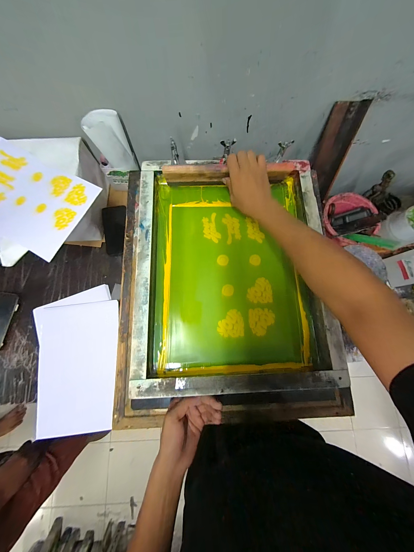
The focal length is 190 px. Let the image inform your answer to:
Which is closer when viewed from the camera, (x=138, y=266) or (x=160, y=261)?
(x=138, y=266)

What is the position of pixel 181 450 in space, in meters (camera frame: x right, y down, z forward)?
(-0.043, 0.290, 0.319)

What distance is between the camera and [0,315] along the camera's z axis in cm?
56.2

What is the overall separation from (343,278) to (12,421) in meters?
1.927

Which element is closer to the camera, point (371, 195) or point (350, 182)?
point (371, 195)

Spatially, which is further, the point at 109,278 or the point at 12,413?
the point at 12,413

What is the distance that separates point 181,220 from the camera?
464 mm

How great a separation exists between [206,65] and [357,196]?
502mm

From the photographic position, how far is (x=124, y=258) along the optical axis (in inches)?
18.03

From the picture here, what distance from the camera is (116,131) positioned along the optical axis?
1.589ft

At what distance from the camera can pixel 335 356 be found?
36.8 cm

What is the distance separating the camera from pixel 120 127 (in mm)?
486

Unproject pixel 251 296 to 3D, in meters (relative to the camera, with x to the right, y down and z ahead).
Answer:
(0.100, 0.047, 0.431)

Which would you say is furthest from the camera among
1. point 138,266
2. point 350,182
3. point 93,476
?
point 93,476

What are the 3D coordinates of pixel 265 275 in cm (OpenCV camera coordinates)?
(13.5, -0.2, 44.5)

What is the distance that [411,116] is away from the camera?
513mm

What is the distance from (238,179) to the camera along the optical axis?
38.4 cm

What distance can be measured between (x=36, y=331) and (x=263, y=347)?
25.21 inches

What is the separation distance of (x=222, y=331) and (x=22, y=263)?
0.654m

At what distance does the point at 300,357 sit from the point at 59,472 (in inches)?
33.54

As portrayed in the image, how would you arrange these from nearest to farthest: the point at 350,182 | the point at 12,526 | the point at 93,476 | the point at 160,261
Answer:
1. the point at 160,261
2. the point at 12,526
3. the point at 350,182
4. the point at 93,476

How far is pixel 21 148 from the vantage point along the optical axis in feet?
1.670

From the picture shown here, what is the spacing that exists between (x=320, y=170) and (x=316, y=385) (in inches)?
21.76
